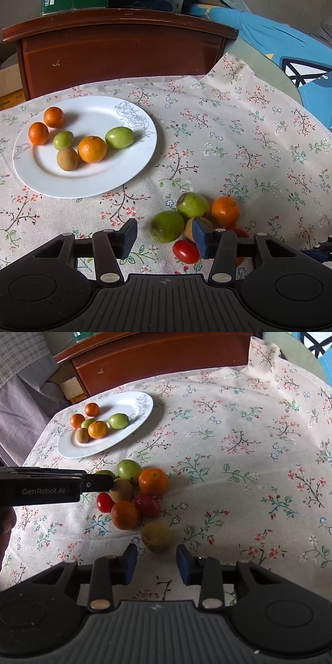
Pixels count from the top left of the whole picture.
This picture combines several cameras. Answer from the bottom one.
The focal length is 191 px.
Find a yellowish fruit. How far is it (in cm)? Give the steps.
Pixel: (156, 537)
Edges: (149, 523), (164, 551)
Size in pixels = √((164 - 149)² + (551 - 523)²) = 32 px
Physical size ≈ 3.0 cm
Distance from the camera = focal length × physical size / size in pixels = 191 × 3.0 / 32 = 17.9 cm
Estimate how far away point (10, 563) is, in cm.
22.5
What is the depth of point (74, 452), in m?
0.304
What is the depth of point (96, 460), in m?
0.289
